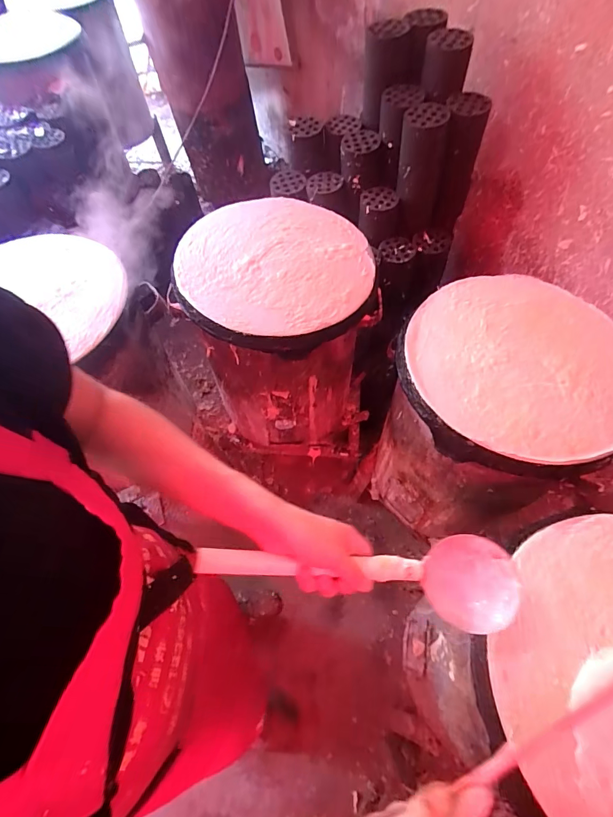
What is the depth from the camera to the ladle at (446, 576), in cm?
38.5
